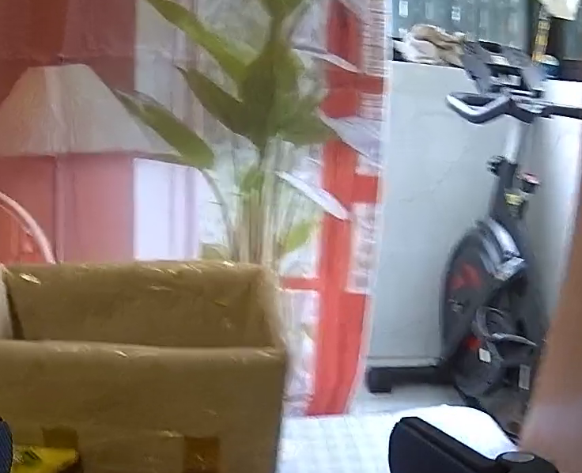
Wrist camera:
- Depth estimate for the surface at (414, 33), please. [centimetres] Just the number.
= 178.3
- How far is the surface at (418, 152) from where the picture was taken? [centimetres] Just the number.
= 185.9
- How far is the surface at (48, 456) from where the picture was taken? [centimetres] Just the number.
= 41.1
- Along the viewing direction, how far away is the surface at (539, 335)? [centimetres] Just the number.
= 128.3
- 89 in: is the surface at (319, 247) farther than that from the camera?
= No
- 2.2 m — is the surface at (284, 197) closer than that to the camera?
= Yes
